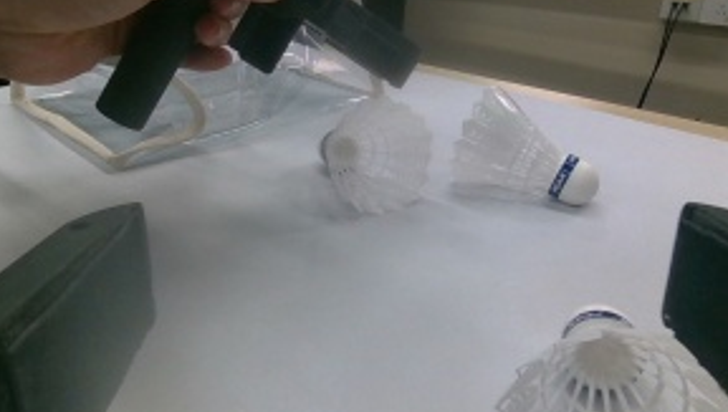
### Give me the depth of pixel (714, 157). Report lengths in inches.
14.6 inches.

### Give me the depth of pixel (585, 289). Report lengths in inches.
9.5 inches.

### Give me the depth of pixel (64, 125). Report lengths in inches.
15.4 inches.

### Give me the depth of pixel (218, 203). Report lengths in inches.
12.3 inches.

### Give me the depth of pixel (72, 357). Report lengths in inches.
2.5 inches.

### Give me the depth of pixel (286, 74). Report lengths in inches.
21.3 inches.

### How far does pixel (297, 69) lie from the point of view of this shot (inches)?
21.3 inches.

